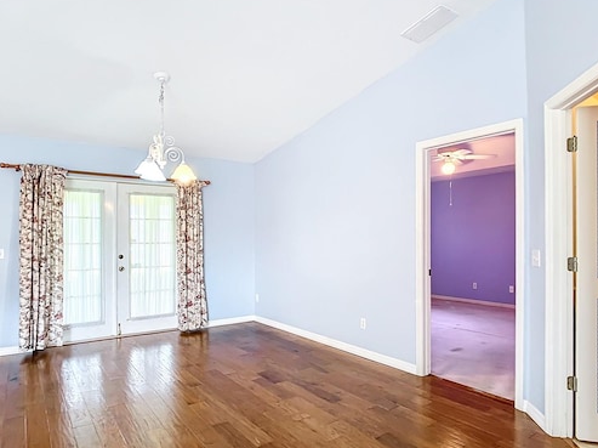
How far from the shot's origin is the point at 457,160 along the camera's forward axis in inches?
223

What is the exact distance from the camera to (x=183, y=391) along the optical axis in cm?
334

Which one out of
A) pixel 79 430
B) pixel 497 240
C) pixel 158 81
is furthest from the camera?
pixel 497 240

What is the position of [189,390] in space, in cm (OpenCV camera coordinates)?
(-97, 148, 337)

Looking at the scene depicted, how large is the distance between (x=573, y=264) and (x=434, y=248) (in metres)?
6.38

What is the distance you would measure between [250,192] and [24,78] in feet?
11.2

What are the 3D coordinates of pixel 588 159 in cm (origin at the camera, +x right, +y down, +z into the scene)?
(186, -41, 245)

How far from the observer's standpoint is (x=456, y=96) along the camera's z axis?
11.2 feet

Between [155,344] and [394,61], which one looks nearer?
[394,61]

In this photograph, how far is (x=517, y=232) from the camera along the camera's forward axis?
3.00m

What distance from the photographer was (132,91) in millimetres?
3956

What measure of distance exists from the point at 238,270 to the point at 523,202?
4.37 m

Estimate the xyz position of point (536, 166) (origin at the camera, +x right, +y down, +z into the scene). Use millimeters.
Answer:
(1727, -411, 2779)

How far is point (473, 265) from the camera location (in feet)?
26.2

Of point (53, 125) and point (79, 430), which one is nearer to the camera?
point (79, 430)

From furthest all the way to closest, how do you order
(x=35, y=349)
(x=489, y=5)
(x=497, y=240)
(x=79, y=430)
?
(x=497, y=240)
(x=35, y=349)
(x=489, y=5)
(x=79, y=430)

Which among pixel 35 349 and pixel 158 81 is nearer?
pixel 158 81

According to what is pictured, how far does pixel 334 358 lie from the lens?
420cm

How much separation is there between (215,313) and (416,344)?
337 cm

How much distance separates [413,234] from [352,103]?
1772 millimetres

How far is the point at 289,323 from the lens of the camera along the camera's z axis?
18.1ft

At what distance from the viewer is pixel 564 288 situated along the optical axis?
8.21 feet

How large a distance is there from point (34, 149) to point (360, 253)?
13.7 ft
